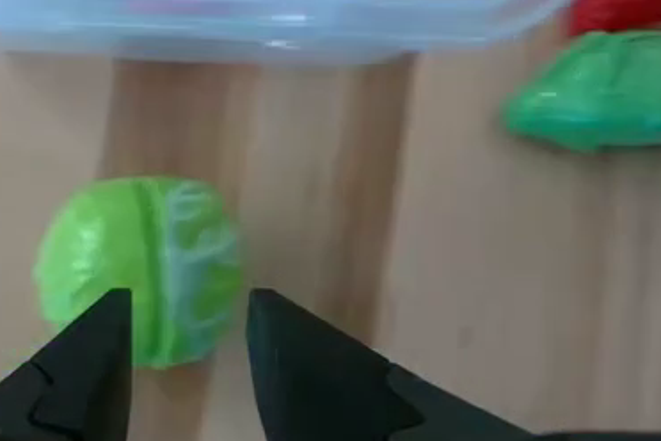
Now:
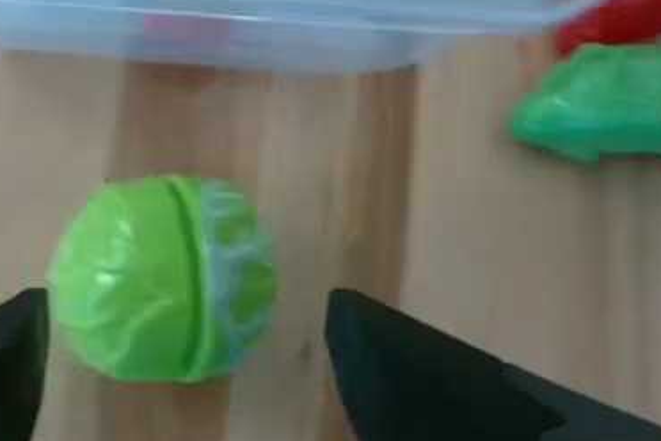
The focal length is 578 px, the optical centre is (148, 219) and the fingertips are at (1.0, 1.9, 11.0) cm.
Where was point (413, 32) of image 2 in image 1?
[375, 45]
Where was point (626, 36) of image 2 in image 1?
[635, 21]
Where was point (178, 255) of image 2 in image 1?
[140, 258]
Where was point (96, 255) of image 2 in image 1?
[71, 255]
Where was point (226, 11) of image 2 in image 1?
[196, 33]
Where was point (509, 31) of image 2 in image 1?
[463, 45]
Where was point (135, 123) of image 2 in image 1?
[128, 118]
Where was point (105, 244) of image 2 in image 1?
[77, 246]
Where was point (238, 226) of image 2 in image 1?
[202, 229]
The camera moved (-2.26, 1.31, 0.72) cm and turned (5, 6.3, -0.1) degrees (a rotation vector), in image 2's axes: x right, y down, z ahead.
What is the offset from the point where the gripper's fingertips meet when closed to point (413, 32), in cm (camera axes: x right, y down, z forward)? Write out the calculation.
Same point in image 1: (375, 45)
Lens distortion: small
With the camera's turn undone = (375, 45) rotated by (-5, -6.3, 0.1) degrees = (301, 104)
Disparity in x = 301 - 413 = -112 px
Pixels from centre = 301 - 148 = 153 px
Depth = (focal length * move right - pixels from centre * move ahead) / disparity = (578 * (-2.26) - 153 * 0.72) / (-112) = (-1306.28 - 110.16) / (-112) = -1416.44 / (-112) = 12.6 cm
Right of the camera = (x - centre x) * depth / focal length = (413 - 148) * 12.6 / 578 = 5.8 cm
Down from the camera = (y - centre y) * depth / focal length = (32 - 219) * 12.6 / 578 = -4.1 cm
Offset = (right, down, depth) - fingertips = (5.8, -4.1, 12.6) - (1.0, 1.9, 11.0) = (4.8, -6.0, 1.6) cm
If I closed now, would that point be between the fingertips? no
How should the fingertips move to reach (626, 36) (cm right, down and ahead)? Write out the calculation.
Same point in image 1: (635, 21)
Lens distortion: small
With the camera's turn undone = (635, 21) rotated by (-5, -6.3, 0.1) degrees = (526, 90)
Disparity in x = 526 - 626 = -100 px
Pixels from centre = 526 - 148 = 378 px
Depth = (focal length * move right - pixels from centre * move ahead) / disparity = (578 * (-2.26) - 378 * 0.72) / (-100) = (-1306.28 - 272.16) / (-100) = -1578.44 / (-100) = 15.8 cm
Right of the camera ≈ 13.3 cm
Down from the camera ≈ -5.1 cm
Offset = (right, down, depth) - fingertips = (13.3, -5.1, 15.8) - (1.0, 1.9, 11.0) = (12.3, -7.0, 4.8) cm
If I closed now, would that point be between the fingertips? no
